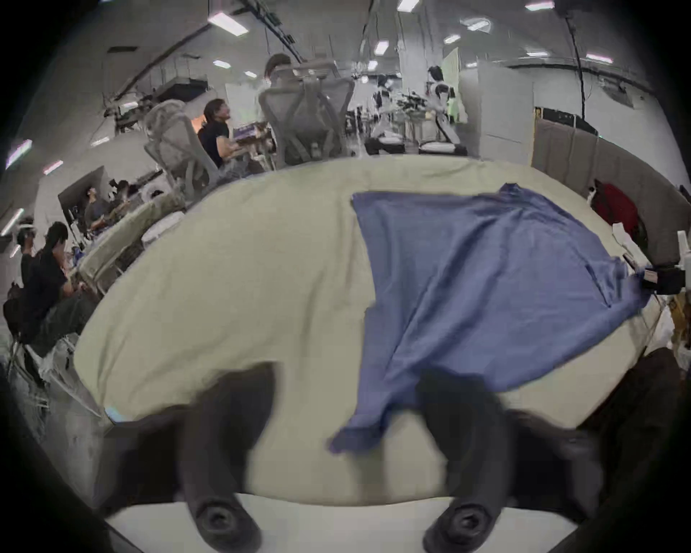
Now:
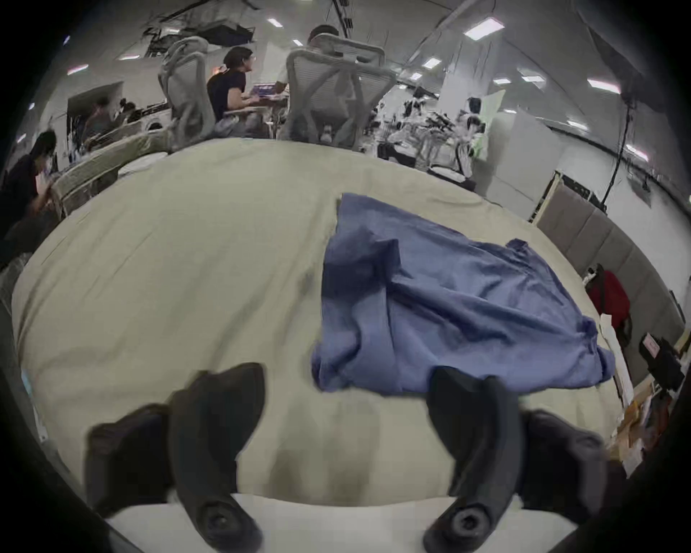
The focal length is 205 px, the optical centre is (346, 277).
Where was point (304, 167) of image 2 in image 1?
[313, 184]
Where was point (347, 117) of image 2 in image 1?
[327, 129]
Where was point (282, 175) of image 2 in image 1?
[299, 195]
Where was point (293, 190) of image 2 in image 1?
[314, 203]
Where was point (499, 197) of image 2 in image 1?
[489, 153]
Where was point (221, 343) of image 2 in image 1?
[310, 301]
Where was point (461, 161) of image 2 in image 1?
[445, 131]
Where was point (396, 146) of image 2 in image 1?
[381, 138]
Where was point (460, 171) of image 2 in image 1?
[448, 141]
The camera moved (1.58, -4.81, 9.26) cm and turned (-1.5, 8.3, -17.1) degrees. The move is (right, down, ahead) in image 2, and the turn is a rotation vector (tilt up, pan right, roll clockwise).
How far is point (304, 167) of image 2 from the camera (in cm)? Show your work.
Same point in image 1: (313, 184)
Lens distortion: too large to triangulate
Depth by eye ≈ 48.7 cm
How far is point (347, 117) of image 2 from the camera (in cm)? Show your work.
Same point in image 1: (327, 129)
Lens distortion: too large to triangulate
Depth by eye ≈ 85.1 cm
